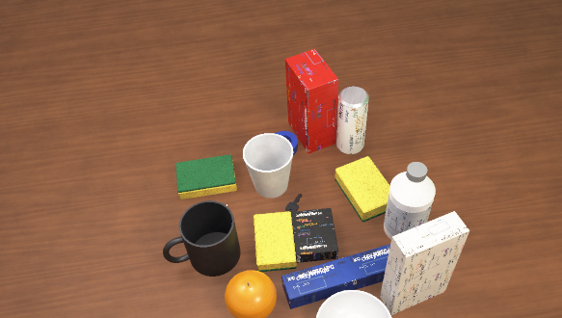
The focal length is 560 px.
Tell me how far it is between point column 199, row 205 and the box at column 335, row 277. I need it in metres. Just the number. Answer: 0.247
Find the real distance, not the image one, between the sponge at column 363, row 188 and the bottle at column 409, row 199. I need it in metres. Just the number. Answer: 0.137
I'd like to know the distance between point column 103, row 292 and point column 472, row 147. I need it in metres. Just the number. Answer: 0.717
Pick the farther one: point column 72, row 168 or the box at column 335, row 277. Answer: point column 72, row 168
